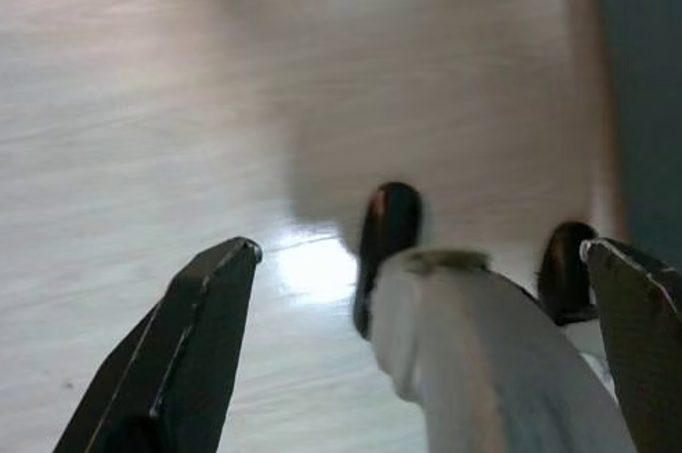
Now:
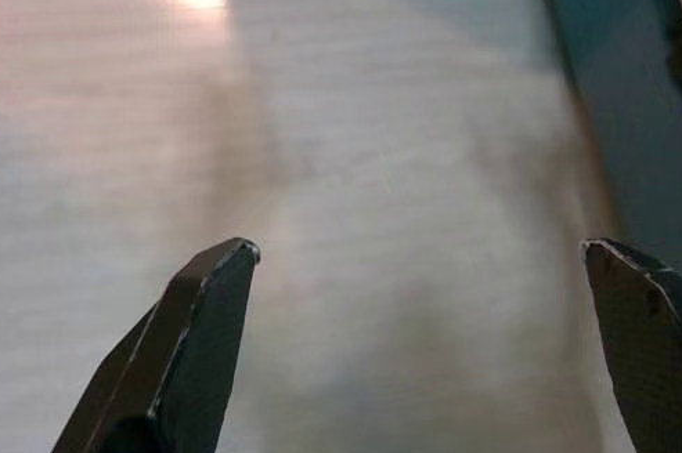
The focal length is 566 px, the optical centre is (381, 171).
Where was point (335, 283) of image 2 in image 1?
[286, 93]
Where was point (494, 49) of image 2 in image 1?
out of view
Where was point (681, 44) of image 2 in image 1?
out of view
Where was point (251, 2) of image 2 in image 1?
out of view
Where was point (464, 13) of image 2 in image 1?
out of view
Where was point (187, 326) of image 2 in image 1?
on the gripper
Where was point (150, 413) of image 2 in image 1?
on the gripper
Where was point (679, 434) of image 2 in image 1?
on the gripper
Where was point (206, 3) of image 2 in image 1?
out of view
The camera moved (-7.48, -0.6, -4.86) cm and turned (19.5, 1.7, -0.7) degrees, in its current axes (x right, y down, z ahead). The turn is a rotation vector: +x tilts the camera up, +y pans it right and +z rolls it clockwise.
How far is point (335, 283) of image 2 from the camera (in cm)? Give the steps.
In image 1: (286, 93)
Lens distortion: small
With the camera's turn undone = (286, 93) rotated by (-19.5, -1.7, 0.7) degrees = (267, 287)
Parallax in x = 267 - 335 = -68 px
Pixels from centre = 267 - 381 = -114 px
Depth = (focal length · move right - pixels from centre · move ahead) / parallax = (566 · (-7.48) - (-114) · (-4.86)) / (-68) = (-4233.68 - 554.04) / (-68) = -4787.72 / (-68) = 70.4 cm
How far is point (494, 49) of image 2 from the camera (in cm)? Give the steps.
In image 1: out of view, so can't triangulate
Depth ≈ 84.8 cm
